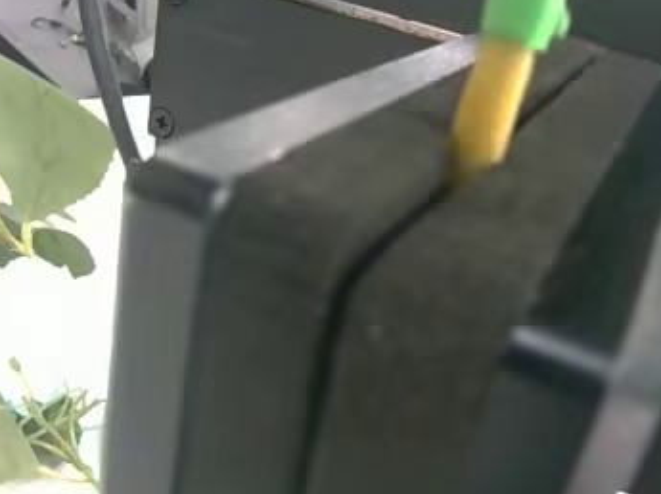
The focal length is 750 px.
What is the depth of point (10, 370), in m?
0.312
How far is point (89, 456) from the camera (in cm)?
40.8
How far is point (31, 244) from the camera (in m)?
0.415
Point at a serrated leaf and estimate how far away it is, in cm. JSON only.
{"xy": [45, 148], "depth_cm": 39.1}
